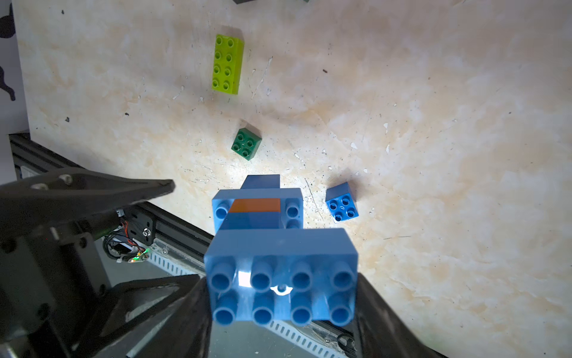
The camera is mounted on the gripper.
width (the blue base brick @ (340, 203)): 3 cm.
breadth of the lime brick @ (229, 46): 4 cm.
the lime brick @ (229, 46) camera depth: 25 cm.
